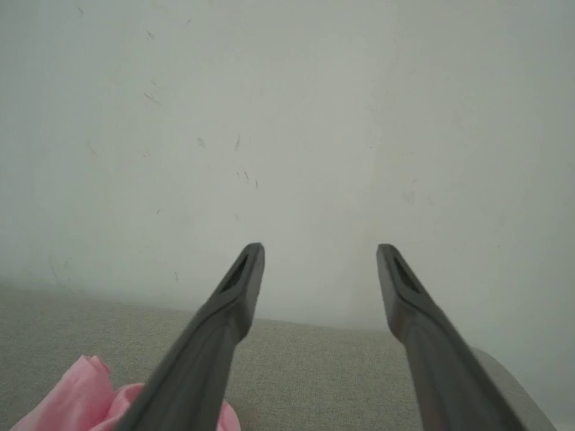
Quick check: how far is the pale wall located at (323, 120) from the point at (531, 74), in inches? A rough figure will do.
13 in
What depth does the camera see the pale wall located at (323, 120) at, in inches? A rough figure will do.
18 in
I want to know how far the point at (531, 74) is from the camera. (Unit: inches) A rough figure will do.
16 in
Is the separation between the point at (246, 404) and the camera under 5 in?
nope
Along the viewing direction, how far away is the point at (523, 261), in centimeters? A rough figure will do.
48 cm
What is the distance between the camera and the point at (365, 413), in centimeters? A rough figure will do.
30 cm
